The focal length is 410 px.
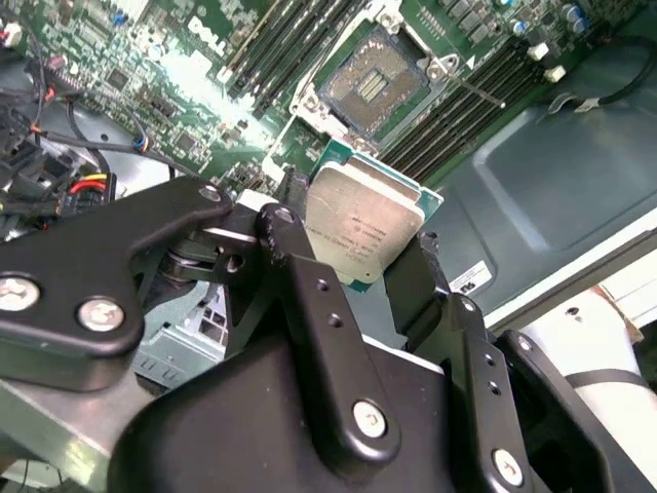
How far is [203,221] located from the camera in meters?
0.098

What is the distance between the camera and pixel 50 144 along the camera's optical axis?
0.275m

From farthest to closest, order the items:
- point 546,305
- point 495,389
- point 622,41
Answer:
point 622,41, point 546,305, point 495,389

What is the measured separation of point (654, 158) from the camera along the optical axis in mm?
191

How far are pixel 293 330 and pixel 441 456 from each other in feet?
0.116

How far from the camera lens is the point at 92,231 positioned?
2.92 inches

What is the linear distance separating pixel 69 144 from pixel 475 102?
0.283 metres

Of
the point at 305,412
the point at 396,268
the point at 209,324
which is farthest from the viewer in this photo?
the point at 209,324

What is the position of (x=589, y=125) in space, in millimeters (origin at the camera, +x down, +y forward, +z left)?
(-70, 236, -154)

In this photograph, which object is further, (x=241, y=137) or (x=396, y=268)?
(x=241, y=137)

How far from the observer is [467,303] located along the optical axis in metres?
0.124

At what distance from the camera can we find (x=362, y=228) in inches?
5.77

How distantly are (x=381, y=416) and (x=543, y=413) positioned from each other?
0.058m

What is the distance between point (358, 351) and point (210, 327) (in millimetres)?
269

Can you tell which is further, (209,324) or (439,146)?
(209,324)

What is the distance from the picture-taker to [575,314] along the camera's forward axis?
38.6 centimetres

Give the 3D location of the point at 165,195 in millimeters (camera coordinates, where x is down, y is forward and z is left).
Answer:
(-11, 95, 38)

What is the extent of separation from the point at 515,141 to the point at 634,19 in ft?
0.312

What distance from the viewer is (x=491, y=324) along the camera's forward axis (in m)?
0.198

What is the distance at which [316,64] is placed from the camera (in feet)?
0.876

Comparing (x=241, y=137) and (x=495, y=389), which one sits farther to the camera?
(x=241, y=137)

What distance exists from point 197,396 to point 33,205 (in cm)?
23.8

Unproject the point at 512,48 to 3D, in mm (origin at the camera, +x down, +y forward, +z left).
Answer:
(-126, 259, -119)
